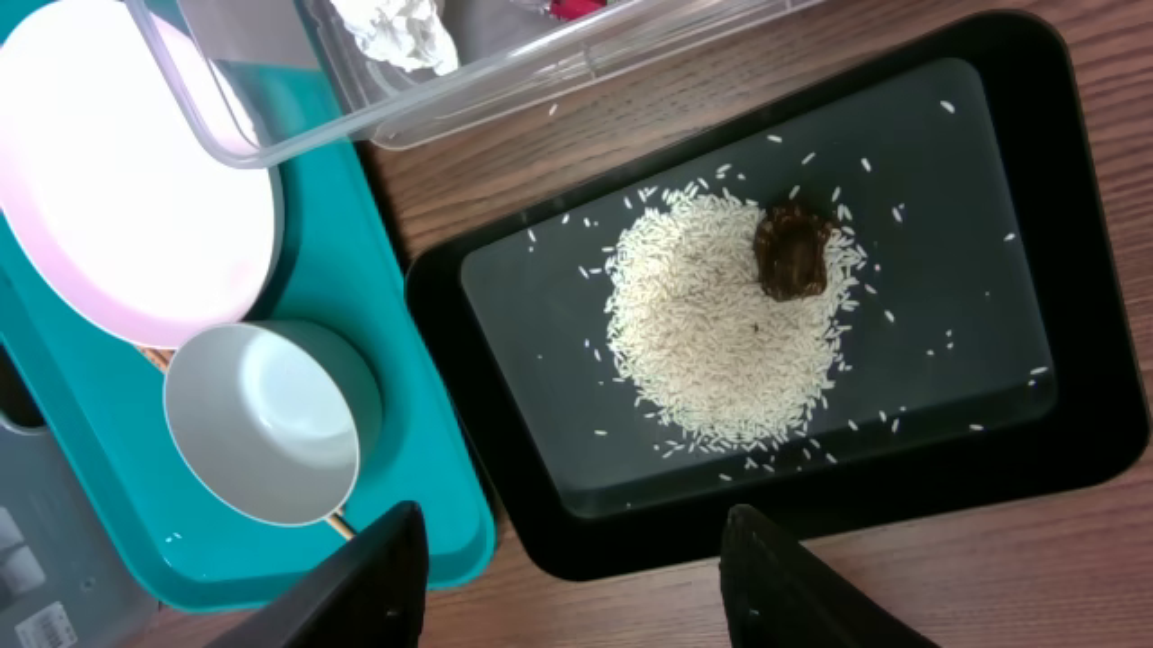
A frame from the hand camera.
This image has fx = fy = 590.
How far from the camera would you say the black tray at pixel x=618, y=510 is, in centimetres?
Roughly 32.9 centimetres.
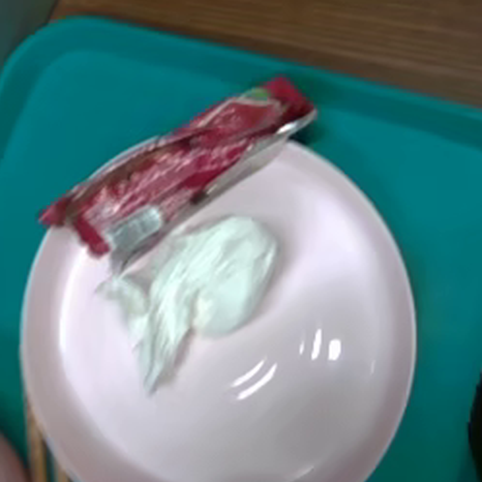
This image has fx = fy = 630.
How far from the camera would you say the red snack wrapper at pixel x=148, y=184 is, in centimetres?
Roughly 31.2 centimetres.
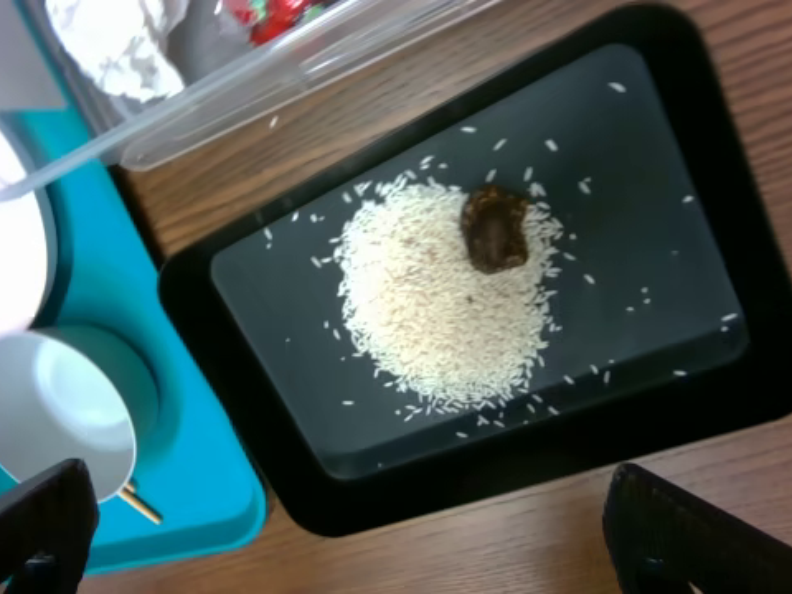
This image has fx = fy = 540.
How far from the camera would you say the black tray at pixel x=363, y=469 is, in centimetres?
Roughly 33.8 centimetres.
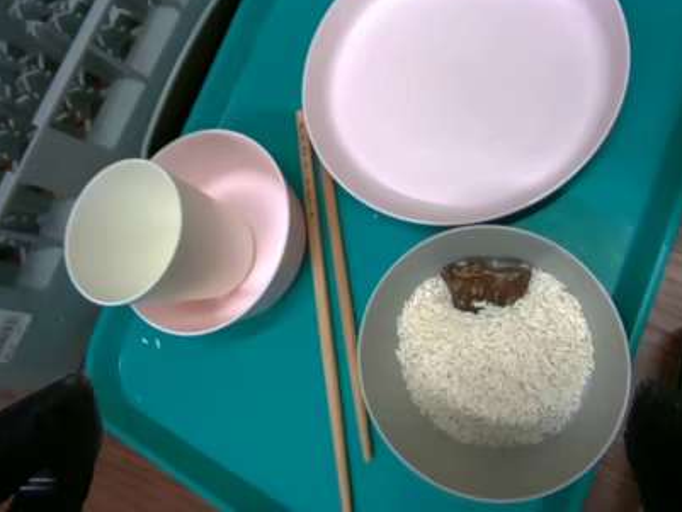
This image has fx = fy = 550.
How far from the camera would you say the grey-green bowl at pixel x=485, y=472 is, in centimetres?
Roughly 25.5 centimetres.
